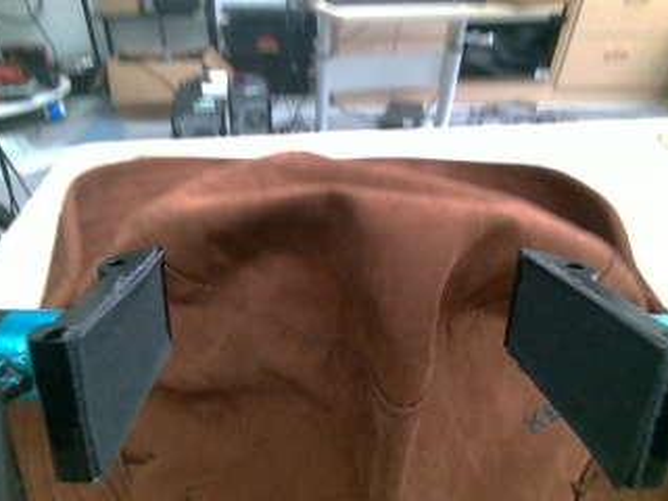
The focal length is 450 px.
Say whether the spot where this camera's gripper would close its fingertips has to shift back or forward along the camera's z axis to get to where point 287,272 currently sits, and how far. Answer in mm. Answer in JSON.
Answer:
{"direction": "forward", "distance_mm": 28}

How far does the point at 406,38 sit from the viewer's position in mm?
2470

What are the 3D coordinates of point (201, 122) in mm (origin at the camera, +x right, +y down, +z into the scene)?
(-432, -416, 1436)

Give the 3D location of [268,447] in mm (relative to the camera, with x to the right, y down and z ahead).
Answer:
(-22, 66, 151)

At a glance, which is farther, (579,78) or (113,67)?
(579,78)

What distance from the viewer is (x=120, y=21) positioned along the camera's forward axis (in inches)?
106.04

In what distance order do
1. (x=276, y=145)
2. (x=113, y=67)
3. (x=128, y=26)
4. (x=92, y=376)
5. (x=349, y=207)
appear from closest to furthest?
(x=92, y=376)
(x=349, y=207)
(x=276, y=145)
(x=113, y=67)
(x=128, y=26)

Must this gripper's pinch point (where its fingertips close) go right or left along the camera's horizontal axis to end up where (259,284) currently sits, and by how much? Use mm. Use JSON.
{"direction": "left", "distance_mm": 23}

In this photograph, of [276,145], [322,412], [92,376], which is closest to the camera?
[92,376]

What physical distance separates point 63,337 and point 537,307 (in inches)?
3.43

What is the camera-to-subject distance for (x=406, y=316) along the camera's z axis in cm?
11.4

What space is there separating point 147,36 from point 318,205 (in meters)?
3.165

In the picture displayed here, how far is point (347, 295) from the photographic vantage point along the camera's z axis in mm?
137

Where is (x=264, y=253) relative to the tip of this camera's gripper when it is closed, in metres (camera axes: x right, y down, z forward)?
(-0.022, -0.006, 0.027)

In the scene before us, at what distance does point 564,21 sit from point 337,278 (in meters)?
3.111

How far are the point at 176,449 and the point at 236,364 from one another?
4.3cm

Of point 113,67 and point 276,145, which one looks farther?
point 113,67

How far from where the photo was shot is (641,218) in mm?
364

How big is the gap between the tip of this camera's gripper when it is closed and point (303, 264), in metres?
0.028

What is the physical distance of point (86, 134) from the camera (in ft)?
7.198

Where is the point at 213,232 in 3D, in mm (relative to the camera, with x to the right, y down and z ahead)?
(-38, -5, 138)

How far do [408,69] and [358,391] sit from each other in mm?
2044

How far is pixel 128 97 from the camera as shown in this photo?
237.9 cm

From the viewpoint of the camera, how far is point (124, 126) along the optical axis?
2306 mm

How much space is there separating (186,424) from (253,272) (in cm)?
6.1

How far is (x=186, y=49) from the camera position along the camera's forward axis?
265.4 centimetres

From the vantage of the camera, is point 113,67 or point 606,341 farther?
point 113,67
